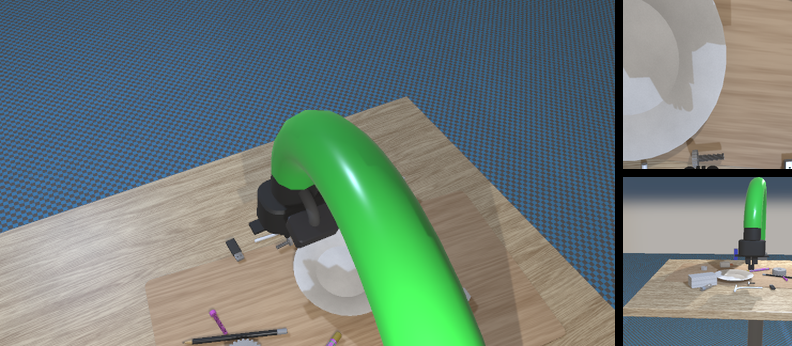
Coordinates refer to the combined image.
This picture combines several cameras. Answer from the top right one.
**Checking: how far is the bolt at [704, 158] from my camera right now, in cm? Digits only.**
15.8

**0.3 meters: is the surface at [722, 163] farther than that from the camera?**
no

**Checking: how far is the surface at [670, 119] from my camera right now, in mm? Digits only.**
153

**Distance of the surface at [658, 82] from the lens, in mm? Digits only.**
156

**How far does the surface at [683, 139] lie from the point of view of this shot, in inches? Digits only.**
5.9

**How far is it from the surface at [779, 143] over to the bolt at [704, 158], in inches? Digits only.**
2.5

